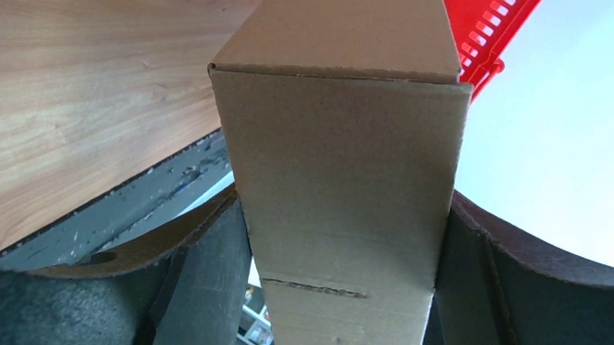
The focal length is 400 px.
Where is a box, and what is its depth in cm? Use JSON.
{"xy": [343, 100], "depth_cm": 8.5}
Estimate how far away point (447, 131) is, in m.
0.09
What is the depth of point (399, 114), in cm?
8.6
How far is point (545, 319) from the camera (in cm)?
5.9
